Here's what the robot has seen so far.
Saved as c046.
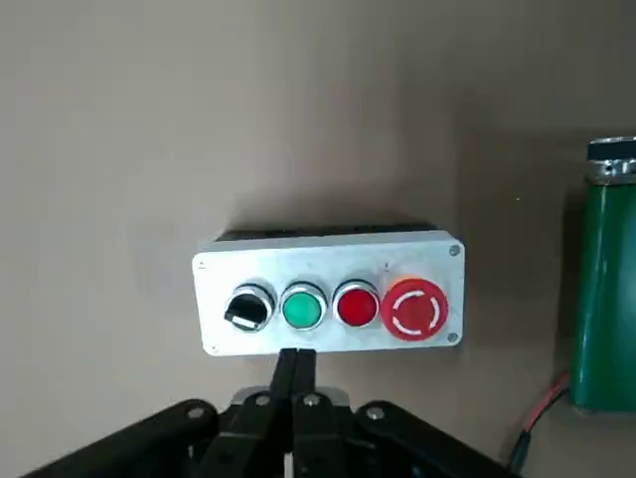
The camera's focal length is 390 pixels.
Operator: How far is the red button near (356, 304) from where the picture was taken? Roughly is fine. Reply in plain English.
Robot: From the viewpoint of this photo, the red button near (356, 304) is 23 cm away.
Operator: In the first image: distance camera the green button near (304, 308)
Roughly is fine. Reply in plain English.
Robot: The distance from the camera to the green button near (304, 308) is 23 cm.
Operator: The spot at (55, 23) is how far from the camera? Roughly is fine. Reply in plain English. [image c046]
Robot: The depth of the spot at (55, 23) is 27 cm.
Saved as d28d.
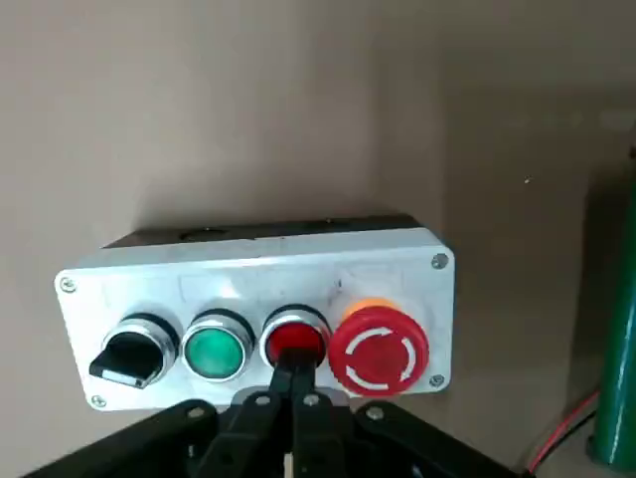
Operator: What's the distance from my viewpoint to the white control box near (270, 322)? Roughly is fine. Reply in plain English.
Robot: By my estimate, the white control box near (270, 322) is 16 cm from the camera.
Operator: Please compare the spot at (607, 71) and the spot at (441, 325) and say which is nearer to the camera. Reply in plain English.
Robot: In the comparison between the spot at (607, 71) and the spot at (441, 325), the closer to the camera is the spot at (441, 325).
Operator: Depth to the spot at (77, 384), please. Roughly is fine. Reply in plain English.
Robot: The range from the camera to the spot at (77, 384) is 25 cm.
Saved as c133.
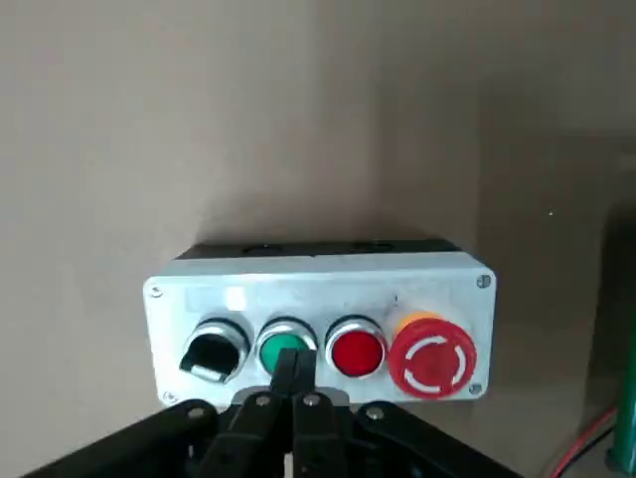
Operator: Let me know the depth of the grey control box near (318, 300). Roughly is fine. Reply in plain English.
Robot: In this image, the depth of the grey control box near (318, 300) is roughly 18 cm.
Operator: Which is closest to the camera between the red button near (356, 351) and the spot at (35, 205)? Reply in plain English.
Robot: Comparing the red button near (356, 351) with the spot at (35, 205), the nearer to the camera is the red button near (356, 351).
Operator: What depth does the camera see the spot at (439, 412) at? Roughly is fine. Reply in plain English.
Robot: Relative to the camera, the spot at (439, 412) sits at a depth of 27 cm.
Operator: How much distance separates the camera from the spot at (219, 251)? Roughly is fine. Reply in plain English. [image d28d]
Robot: The spot at (219, 251) appears at a camera distance of 17 cm.
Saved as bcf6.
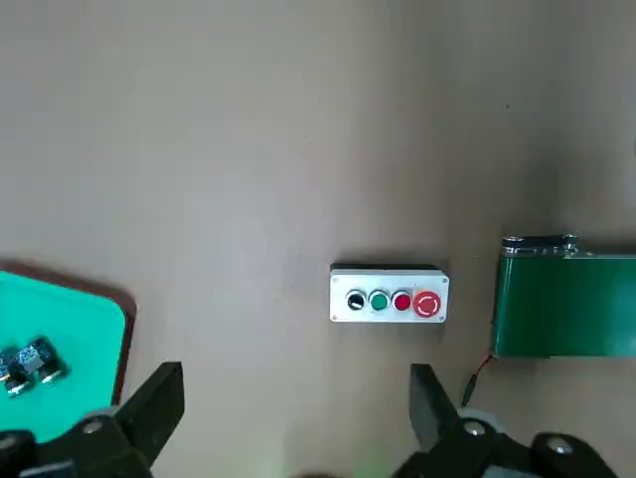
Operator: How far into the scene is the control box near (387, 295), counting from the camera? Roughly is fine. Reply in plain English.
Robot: Relative to the camera, the control box near (387, 295) sits at a depth of 55 cm.
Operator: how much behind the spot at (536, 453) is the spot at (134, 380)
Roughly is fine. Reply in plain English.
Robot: Along the optical axis, the spot at (134, 380) is offset behind the spot at (536, 453) by 57 cm.
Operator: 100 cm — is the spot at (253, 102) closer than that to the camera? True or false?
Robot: true
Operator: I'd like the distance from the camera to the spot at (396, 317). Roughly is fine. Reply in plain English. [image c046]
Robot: Along the camera's viewing axis, the spot at (396, 317) is 22 cm out.
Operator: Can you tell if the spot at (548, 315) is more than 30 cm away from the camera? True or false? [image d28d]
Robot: false
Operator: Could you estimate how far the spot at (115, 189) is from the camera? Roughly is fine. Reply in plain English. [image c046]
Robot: The camera sees the spot at (115, 189) at a depth of 30 cm.
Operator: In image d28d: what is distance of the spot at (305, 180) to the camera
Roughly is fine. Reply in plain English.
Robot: Measured from the camera, the spot at (305, 180) is 21 cm away.
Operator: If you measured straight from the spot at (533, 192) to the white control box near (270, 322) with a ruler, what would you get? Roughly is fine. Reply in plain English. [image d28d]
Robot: As the crow flies, the spot at (533, 192) to the white control box near (270, 322) is 16 cm.
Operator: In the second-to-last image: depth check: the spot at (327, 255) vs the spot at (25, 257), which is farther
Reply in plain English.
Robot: Of the spot at (327, 255) and the spot at (25, 257), the one farther from the camera is the spot at (25, 257).
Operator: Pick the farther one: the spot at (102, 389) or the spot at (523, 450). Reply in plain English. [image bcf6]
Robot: Between the spot at (102, 389) and the spot at (523, 450), the one lying at greater depth is the spot at (102, 389).
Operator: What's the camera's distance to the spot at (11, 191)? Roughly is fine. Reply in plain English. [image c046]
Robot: The scene depth at the spot at (11, 191) is 30 cm.
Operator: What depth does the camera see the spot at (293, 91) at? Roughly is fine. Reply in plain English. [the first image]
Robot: By my estimate, the spot at (293, 91) is 28 cm from the camera.
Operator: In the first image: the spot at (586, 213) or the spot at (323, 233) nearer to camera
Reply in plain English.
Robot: Of the spot at (586, 213) and the spot at (323, 233), nearest the camera position is the spot at (586, 213).
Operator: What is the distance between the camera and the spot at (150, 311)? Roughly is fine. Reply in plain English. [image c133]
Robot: The camera sees the spot at (150, 311) at a depth of 19 cm.
